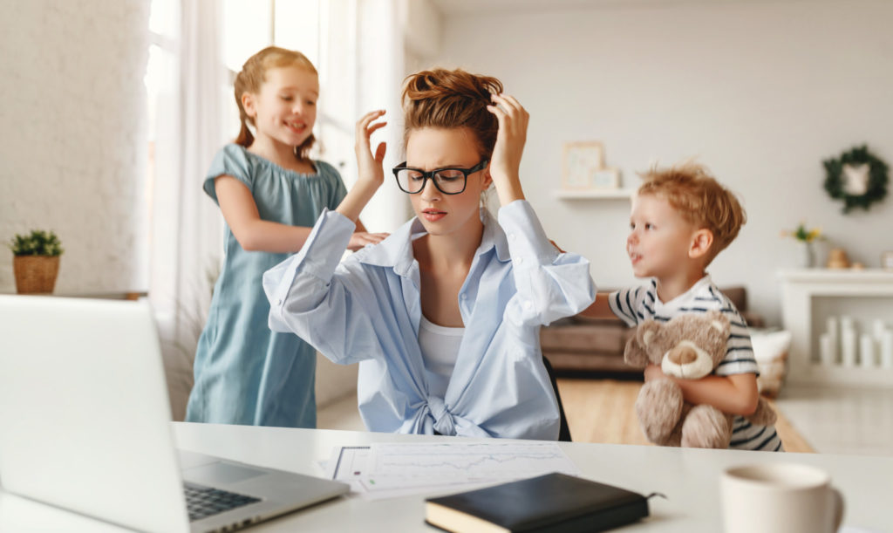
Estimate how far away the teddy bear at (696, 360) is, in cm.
127.1
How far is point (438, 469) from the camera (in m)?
0.90
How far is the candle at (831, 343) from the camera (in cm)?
571.1
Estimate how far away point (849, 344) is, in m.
5.58
